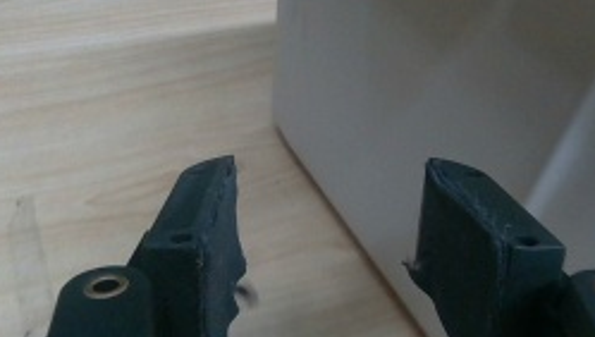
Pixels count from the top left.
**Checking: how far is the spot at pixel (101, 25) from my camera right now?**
About 11.1 inches.

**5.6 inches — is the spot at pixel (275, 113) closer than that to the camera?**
No.

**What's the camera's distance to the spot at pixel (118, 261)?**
About 6.7 inches.

